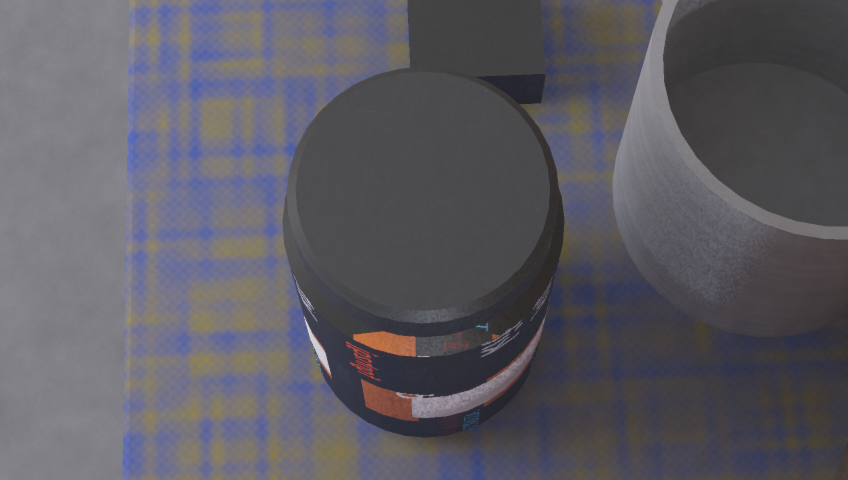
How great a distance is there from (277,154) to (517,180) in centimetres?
13.6

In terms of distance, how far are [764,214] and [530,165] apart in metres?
0.060

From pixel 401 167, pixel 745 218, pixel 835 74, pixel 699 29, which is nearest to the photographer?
pixel 401 167

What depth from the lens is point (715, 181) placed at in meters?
0.363

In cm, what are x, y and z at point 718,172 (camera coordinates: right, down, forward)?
(8.1, -1.9, 44.8)

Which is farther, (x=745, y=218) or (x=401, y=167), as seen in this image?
(x=745, y=218)

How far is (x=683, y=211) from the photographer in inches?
15.17

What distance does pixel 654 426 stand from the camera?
1.413 ft

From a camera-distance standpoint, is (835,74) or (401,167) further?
(835,74)

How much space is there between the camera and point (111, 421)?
1306 millimetres

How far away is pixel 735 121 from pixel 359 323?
6.20 inches

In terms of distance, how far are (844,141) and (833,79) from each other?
1.8 centimetres

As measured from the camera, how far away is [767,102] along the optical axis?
45.5cm

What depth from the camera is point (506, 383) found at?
398 millimetres

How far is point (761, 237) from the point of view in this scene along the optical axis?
36.8cm

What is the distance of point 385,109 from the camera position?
1.112 ft

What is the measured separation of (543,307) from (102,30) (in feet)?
3.640

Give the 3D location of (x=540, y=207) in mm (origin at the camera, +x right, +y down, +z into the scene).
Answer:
(24, -7, 332)

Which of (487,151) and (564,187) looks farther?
(564,187)

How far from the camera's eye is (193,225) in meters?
0.449

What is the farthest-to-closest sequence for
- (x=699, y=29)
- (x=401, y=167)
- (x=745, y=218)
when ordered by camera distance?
(x=699, y=29) > (x=745, y=218) > (x=401, y=167)

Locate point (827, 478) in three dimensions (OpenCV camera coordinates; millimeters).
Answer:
(105, 62, 426)

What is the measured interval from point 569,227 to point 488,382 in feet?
0.261
